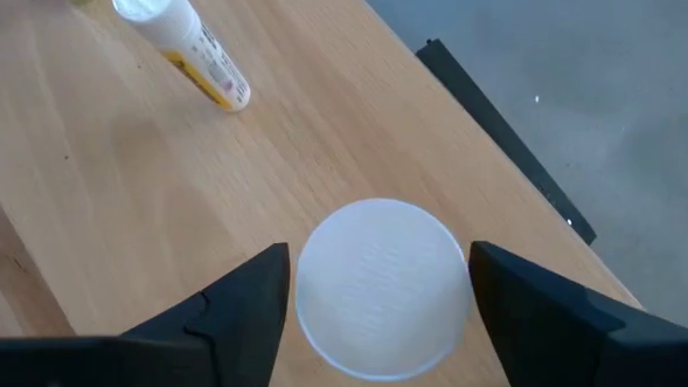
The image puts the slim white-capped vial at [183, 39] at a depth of 121mm.
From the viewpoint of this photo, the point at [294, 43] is 178mm away.
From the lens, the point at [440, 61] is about 763mm away.
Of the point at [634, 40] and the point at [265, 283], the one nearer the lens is the point at [265, 283].
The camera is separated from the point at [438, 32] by 1205mm.
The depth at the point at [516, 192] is 160mm.
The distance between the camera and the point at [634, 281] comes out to 1043mm.
